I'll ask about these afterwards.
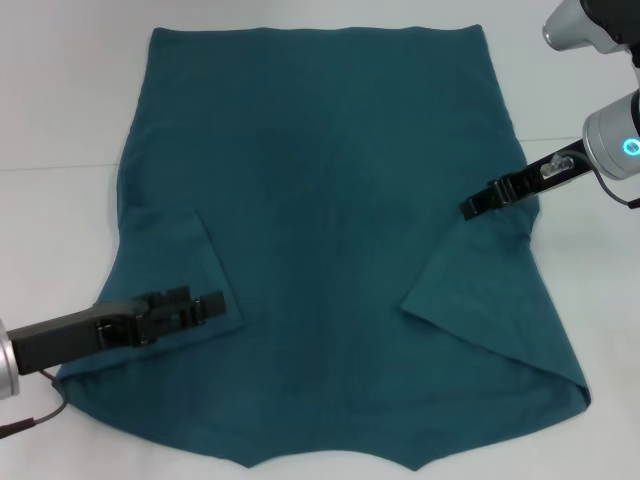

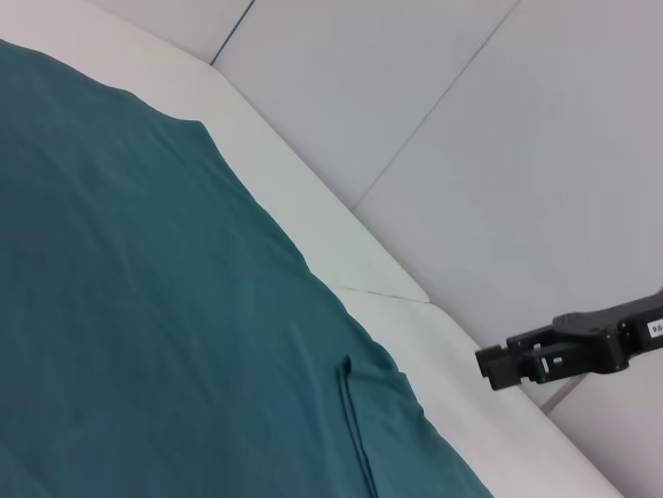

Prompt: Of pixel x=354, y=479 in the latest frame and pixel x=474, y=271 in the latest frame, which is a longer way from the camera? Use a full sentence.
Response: For pixel x=354, y=479 in the latest frame versus pixel x=474, y=271 in the latest frame, the deeper object is pixel x=474, y=271 in the latest frame.

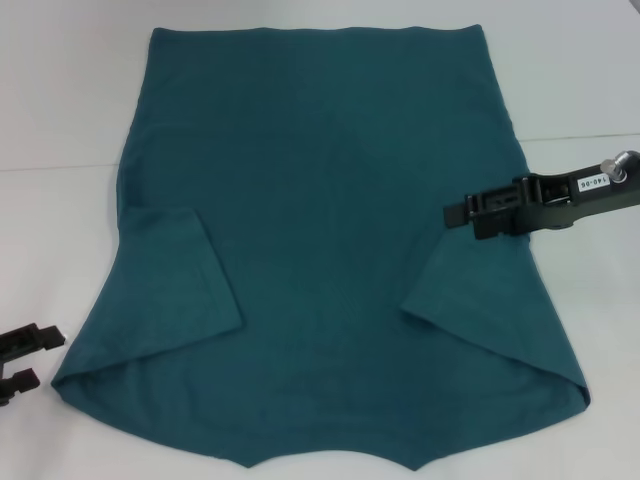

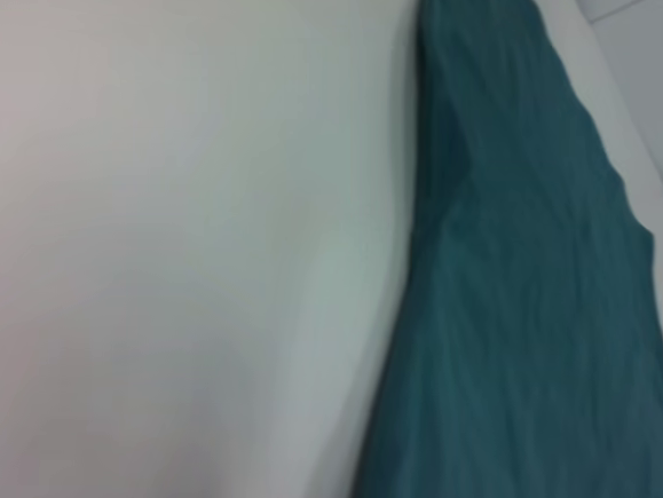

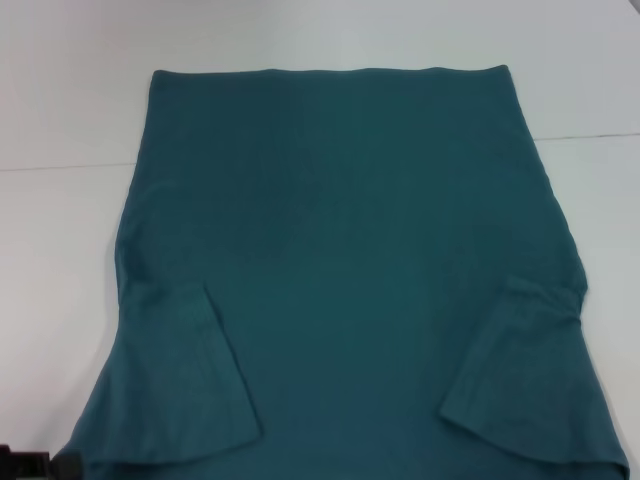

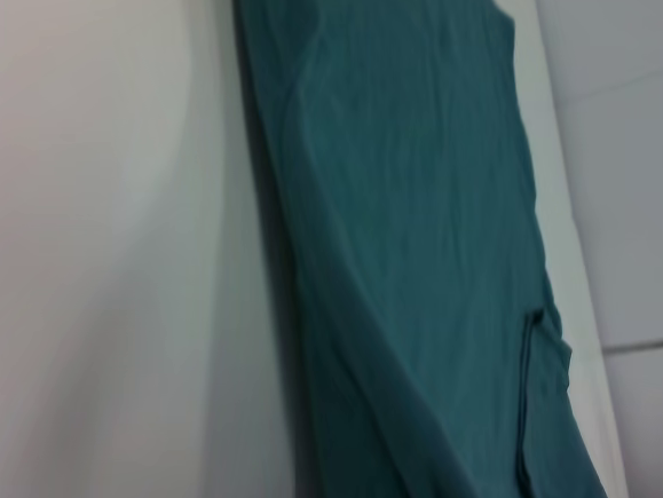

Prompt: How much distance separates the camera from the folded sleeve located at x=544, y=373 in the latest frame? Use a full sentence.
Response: Along the camera's viewing axis, the folded sleeve located at x=544, y=373 in the latest frame is 58 cm out.

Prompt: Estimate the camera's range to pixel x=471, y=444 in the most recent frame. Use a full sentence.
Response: The distance from the camera to pixel x=471, y=444 in the most recent frame comes out to 40 cm.

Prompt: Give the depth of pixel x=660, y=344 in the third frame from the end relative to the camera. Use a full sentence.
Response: The range from the camera to pixel x=660, y=344 in the third frame from the end is 74 cm.

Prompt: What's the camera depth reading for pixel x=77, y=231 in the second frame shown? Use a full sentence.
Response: In camera coordinates, pixel x=77, y=231 in the second frame shown has a depth of 45 cm.

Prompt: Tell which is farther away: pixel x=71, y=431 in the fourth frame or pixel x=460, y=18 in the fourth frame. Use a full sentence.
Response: Of pixel x=71, y=431 in the fourth frame and pixel x=460, y=18 in the fourth frame, the one with the larger depth is pixel x=460, y=18 in the fourth frame.

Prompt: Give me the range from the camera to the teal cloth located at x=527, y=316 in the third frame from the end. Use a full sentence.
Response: The distance between the lens and the teal cloth located at x=527, y=316 in the third frame from the end is 43 cm.

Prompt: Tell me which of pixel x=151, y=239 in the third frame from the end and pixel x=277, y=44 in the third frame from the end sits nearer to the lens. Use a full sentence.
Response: In the comparison between pixel x=151, y=239 in the third frame from the end and pixel x=277, y=44 in the third frame from the end, the closer to the camera is pixel x=151, y=239 in the third frame from the end.

